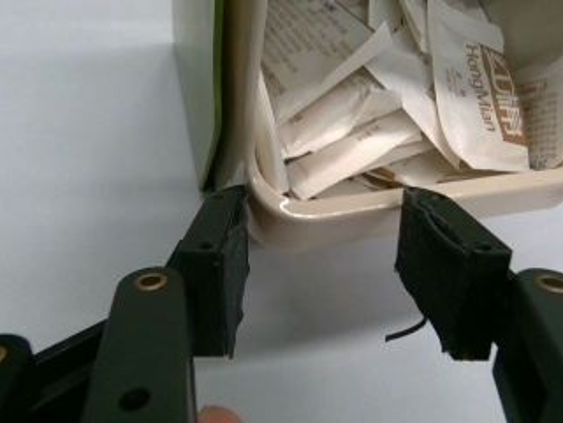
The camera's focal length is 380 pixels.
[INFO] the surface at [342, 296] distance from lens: 15.7 cm.
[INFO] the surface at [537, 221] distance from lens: 20.3 cm.
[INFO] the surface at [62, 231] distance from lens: 15.3 cm.
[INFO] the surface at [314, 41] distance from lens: 13.4 cm.
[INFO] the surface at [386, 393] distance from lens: 13.7 cm.
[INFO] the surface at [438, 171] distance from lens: 12.8 cm.
